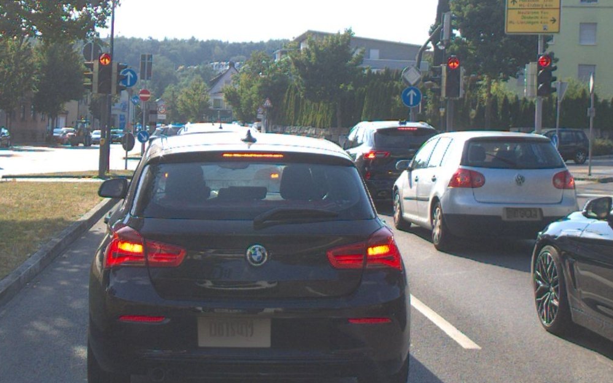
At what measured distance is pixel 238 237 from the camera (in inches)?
192

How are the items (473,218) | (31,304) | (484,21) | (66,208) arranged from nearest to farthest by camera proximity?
1. (31,304)
2. (473,218)
3. (66,208)
4. (484,21)

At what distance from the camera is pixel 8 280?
8.67 metres

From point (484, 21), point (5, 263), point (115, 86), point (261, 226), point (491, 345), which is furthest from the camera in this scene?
point (484, 21)

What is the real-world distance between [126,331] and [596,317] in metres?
4.16

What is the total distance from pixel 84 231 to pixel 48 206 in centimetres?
318

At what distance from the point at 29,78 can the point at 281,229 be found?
73.4 m

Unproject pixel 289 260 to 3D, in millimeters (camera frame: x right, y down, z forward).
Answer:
(-85, 323, 4928)

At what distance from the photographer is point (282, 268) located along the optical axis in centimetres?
493

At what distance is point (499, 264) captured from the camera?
1154cm

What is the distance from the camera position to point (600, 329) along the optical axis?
7.58 metres

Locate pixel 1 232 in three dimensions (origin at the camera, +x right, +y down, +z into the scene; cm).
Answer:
(-386, 51, 1234)

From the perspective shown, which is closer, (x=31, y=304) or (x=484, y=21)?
(x=31, y=304)

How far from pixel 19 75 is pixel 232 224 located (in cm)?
7181

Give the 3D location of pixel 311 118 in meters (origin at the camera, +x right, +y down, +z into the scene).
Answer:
(0.35, -4.99, 70.88)

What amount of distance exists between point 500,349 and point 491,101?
52676mm

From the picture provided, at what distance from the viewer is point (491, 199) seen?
1233cm

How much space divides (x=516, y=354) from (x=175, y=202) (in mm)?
3005

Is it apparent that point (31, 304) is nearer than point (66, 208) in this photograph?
Yes

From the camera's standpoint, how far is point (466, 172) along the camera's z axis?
1242 cm

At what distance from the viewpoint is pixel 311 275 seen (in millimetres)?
4959

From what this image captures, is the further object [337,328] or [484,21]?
[484,21]

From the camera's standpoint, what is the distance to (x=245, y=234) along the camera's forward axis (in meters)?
4.90
